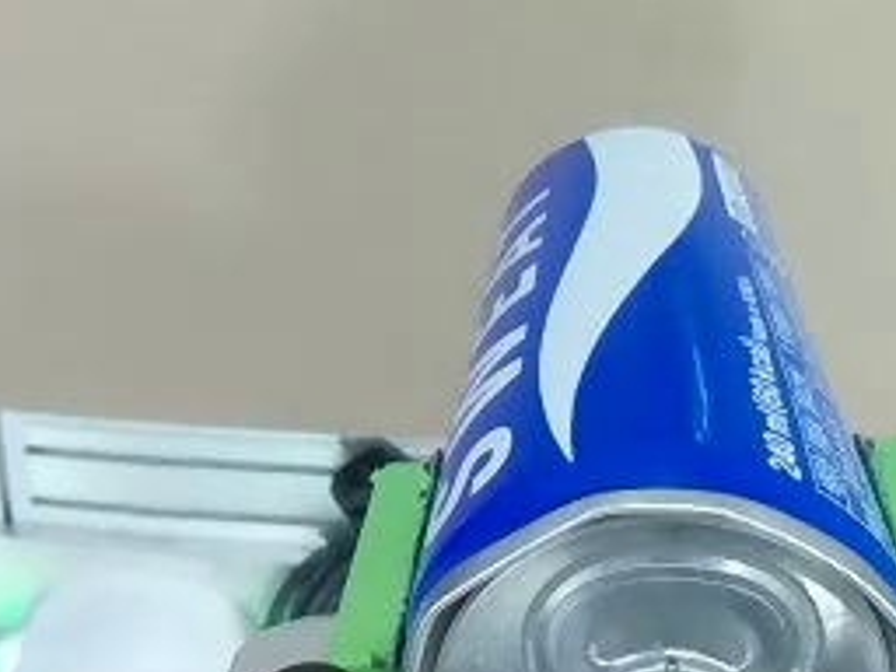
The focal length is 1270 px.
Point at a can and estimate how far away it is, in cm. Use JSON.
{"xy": [663, 638], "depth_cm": 10.9}
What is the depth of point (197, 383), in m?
0.445
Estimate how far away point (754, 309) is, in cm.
15.0
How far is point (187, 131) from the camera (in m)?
0.419
